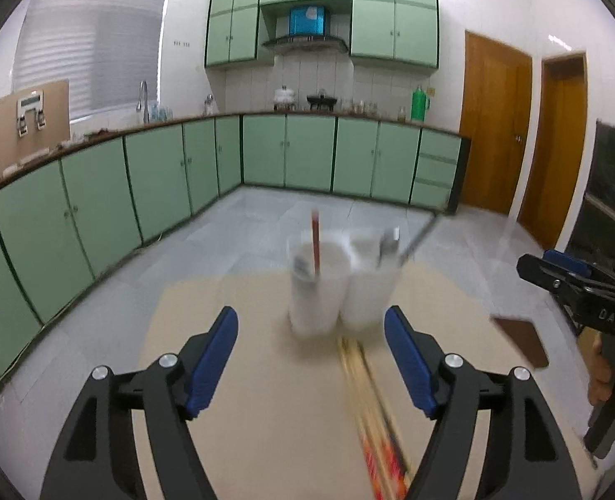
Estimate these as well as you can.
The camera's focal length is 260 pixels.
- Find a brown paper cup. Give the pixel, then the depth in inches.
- There isn't a brown paper cup in this view.
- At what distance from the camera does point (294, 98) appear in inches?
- approximately 88.2 in
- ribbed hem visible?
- no
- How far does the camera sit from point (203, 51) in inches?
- approximately 76.6 in
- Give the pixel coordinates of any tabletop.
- (255, 342)
